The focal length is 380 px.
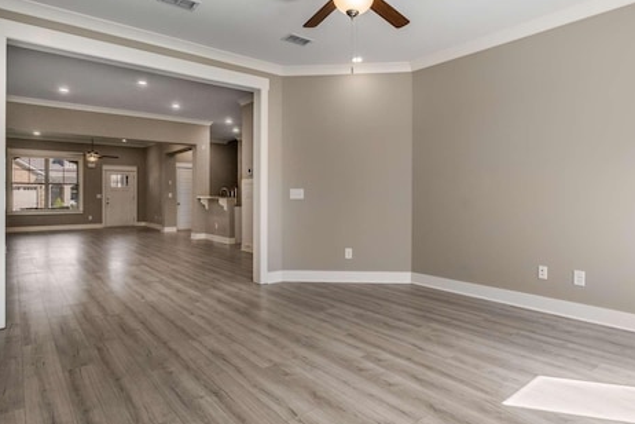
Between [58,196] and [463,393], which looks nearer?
[463,393]

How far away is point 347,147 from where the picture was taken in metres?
4.96

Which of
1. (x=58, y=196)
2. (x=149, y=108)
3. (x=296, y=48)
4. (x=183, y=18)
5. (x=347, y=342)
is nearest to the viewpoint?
(x=347, y=342)

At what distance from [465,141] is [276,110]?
2429 millimetres

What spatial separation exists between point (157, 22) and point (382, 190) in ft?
10.2

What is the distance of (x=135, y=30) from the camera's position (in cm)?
399

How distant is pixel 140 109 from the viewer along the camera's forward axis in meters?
8.70

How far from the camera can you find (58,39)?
3625mm

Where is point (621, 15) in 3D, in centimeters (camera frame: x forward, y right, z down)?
(299, 259, -166)

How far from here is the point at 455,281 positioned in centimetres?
438

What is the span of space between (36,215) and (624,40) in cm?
1421

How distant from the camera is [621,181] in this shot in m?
3.05

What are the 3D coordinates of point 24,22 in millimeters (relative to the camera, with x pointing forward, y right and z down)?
(3499, -2559, -1666)

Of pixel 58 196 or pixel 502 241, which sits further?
pixel 58 196

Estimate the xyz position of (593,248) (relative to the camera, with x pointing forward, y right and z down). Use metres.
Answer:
(3.25, 2.48, 0.33)

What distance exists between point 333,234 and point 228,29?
269 cm

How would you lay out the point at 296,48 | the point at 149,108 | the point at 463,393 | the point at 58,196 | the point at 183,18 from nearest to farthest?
1. the point at 463,393
2. the point at 183,18
3. the point at 296,48
4. the point at 149,108
5. the point at 58,196

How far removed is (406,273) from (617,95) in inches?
116

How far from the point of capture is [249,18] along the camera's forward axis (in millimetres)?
3659

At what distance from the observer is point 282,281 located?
16.6 ft

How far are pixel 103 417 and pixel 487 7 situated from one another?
13.5ft

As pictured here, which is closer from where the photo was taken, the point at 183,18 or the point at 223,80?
the point at 183,18

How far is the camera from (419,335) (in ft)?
10.2
